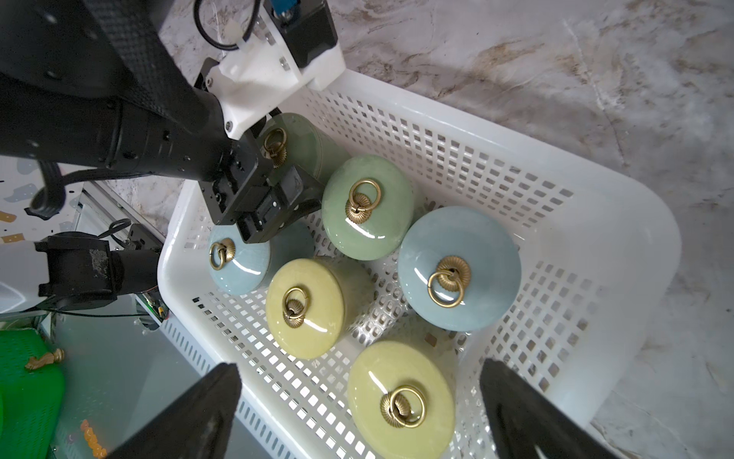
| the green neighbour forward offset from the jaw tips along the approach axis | 4.6 inches |
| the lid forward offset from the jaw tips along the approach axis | 6.6 inches |
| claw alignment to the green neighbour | Right: 0.1 inches, up: 0.6 inches |
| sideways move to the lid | Left: 1.9 inches |
